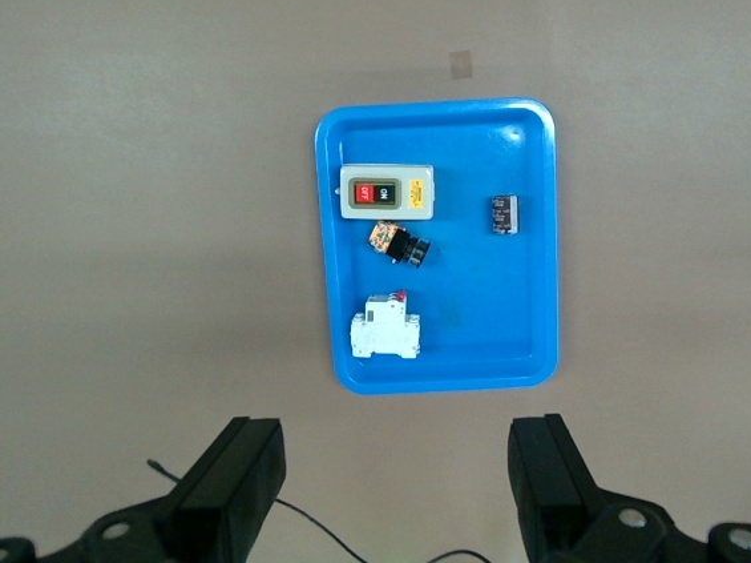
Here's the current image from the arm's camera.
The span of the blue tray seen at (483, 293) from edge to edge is 26.2cm.
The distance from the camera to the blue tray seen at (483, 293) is 62.4cm.
